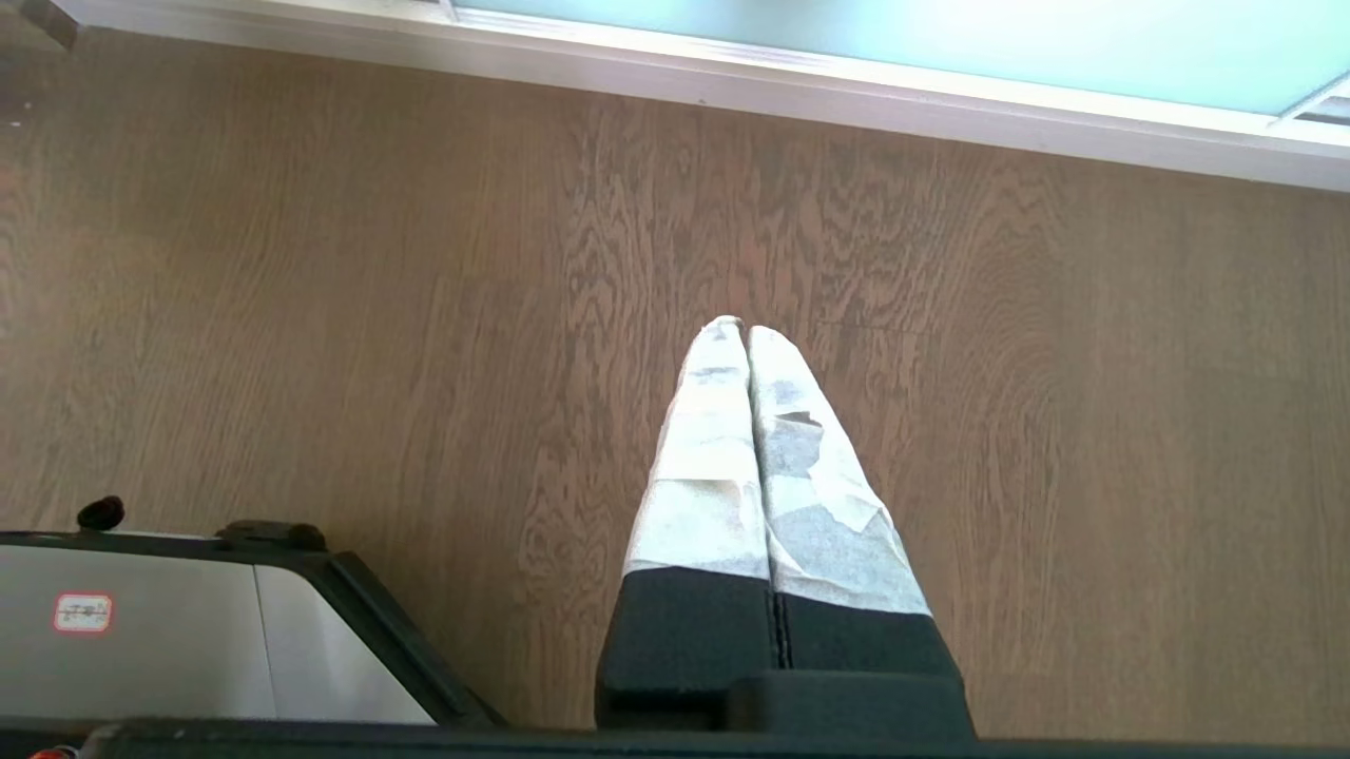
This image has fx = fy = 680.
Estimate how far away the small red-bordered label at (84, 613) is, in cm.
37.5
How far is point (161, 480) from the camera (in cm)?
65.1
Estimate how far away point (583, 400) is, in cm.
68.6
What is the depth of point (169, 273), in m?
0.683
